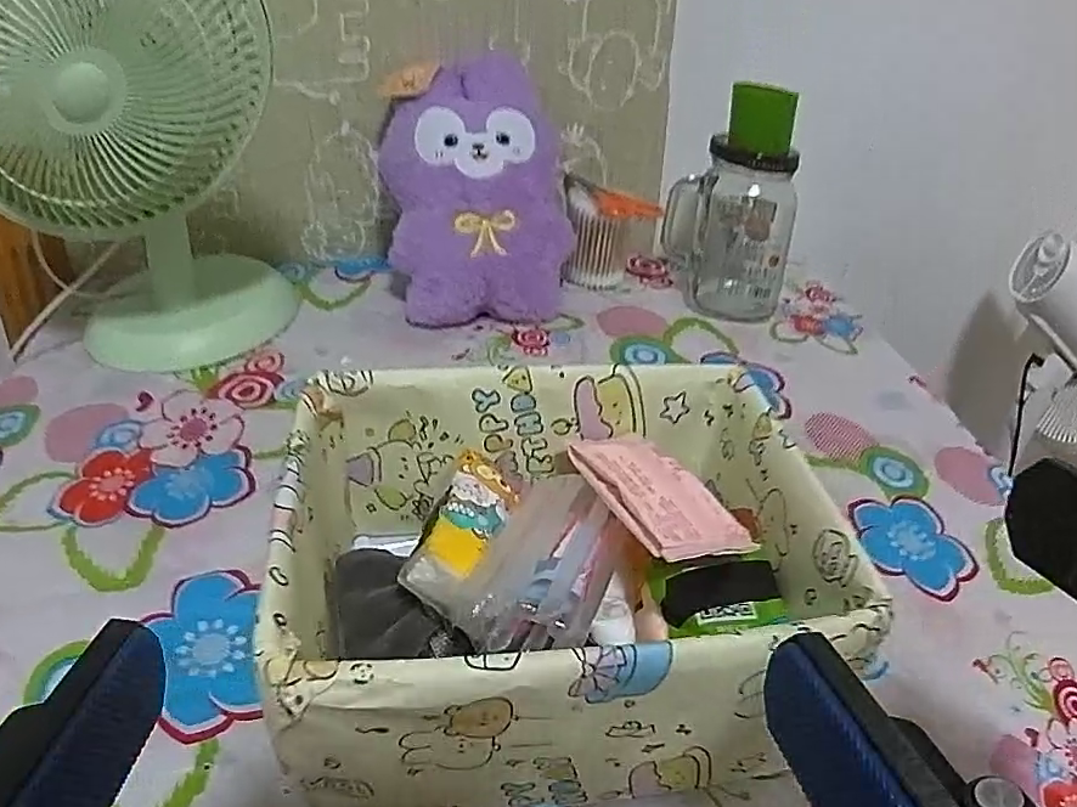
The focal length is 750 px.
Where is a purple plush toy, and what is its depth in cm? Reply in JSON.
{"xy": [468, 157], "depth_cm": 52.6}
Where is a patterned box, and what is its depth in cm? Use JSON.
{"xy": [496, 733], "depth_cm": 20.3}
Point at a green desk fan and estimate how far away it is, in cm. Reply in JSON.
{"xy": [103, 41], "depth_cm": 33.7}
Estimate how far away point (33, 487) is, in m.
0.392
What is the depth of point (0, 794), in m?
0.065
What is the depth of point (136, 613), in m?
0.321
